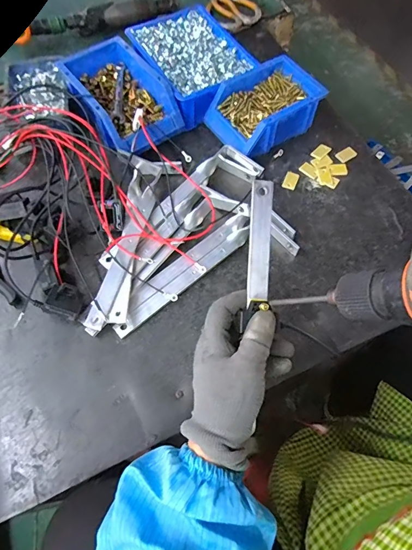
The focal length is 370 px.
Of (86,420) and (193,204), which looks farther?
(193,204)

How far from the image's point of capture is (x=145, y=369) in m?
0.424

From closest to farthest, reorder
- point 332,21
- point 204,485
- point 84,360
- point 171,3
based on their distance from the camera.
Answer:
point 204,485 < point 84,360 < point 171,3 < point 332,21

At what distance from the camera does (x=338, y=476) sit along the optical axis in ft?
1.563

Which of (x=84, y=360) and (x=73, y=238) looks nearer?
(x=84, y=360)

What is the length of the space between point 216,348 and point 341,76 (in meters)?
1.872

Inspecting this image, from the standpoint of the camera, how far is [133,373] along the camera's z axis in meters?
0.423

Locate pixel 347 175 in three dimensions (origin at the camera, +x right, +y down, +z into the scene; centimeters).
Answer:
(21.4, -14.9, 55.0)

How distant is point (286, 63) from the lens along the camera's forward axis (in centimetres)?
55.7

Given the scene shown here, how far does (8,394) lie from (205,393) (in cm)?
24.5

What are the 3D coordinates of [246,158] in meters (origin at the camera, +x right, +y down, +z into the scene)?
(0.057, -0.167, 0.524)

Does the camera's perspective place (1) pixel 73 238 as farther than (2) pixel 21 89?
No

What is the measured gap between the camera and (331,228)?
51.0cm

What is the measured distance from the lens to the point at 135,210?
485 millimetres

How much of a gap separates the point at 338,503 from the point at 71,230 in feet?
1.543

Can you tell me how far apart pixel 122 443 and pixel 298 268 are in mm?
296

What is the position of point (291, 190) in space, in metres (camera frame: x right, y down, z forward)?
(0.126, -0.125, 0.542)

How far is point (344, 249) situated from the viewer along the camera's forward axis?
19.38 inches

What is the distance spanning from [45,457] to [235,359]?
23.9cm

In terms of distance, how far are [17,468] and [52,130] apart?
39.9 centimetres

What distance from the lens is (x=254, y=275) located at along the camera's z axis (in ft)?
1.173

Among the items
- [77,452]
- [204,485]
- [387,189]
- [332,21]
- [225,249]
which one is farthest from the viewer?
[332,21]

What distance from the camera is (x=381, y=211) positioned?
20.60 inches
